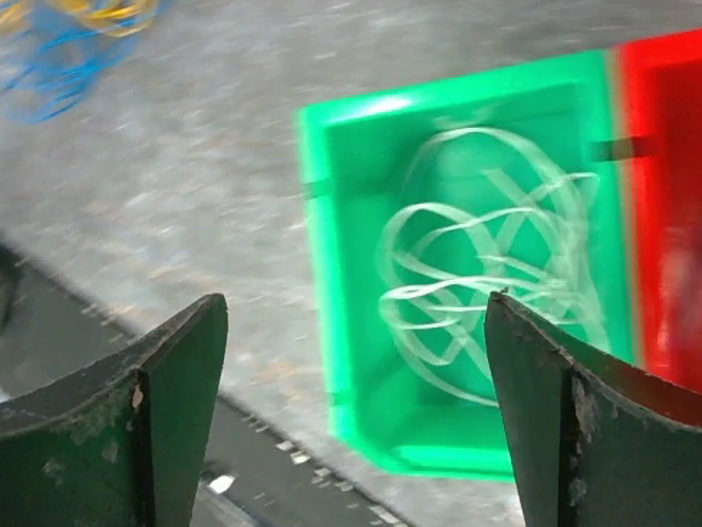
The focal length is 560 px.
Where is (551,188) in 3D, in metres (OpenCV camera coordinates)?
(0.095, -0.035, 0.262)

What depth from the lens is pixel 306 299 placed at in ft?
1.092

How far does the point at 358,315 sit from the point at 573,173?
0.393 feet

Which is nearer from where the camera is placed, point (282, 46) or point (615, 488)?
point (615, 488)

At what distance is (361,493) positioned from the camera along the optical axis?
0.334m

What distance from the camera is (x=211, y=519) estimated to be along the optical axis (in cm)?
37.9

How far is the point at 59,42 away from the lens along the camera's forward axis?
1.284ft

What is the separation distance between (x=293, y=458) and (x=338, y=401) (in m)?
0.127

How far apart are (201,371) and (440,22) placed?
0.740 feet

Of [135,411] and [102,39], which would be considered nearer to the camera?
[135,411]

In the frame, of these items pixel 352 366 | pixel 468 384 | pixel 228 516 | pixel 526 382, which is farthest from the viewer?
pixel 228 516

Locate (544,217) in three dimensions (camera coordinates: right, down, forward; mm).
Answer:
(93, -22, 266)

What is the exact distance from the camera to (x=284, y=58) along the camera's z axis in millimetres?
319

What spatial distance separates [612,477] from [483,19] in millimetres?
247

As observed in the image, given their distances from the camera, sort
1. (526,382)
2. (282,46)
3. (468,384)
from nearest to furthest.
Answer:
(526,382), (468,384), (282,46)

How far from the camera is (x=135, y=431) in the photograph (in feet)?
0.303

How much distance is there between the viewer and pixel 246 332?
1.161 feet

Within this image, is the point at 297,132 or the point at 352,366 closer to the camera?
the point at 352,366

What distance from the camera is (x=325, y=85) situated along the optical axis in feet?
1.020

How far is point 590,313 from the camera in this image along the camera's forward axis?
9.78 inches

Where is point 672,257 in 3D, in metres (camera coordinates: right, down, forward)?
(0.143, -0.003, 0.246)

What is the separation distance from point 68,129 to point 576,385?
0.406m

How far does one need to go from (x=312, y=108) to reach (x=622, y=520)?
0.189 meters
